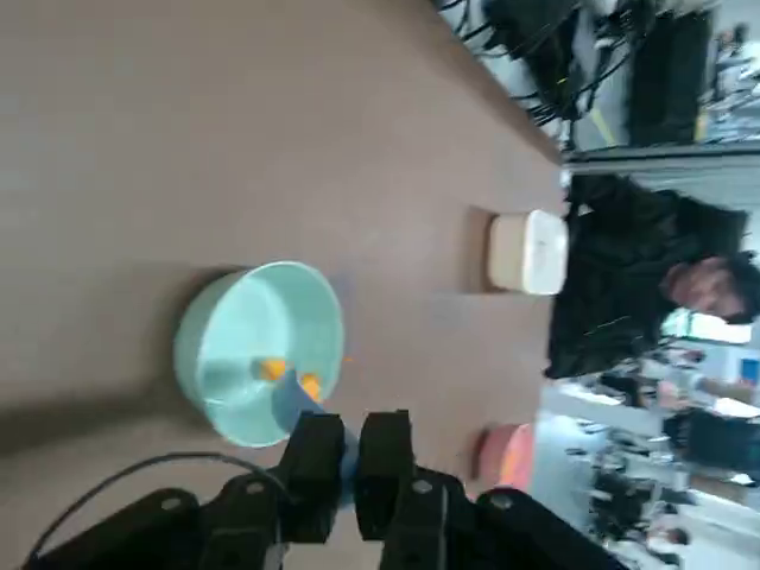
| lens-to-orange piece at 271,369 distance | 33.5 cm |
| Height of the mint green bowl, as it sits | 4.5 cm |
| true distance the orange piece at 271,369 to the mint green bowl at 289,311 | 4.5 cm |
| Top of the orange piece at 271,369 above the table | 1.5 cm |
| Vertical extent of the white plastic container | 6.4 cm |
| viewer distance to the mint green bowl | 34.5 cm |
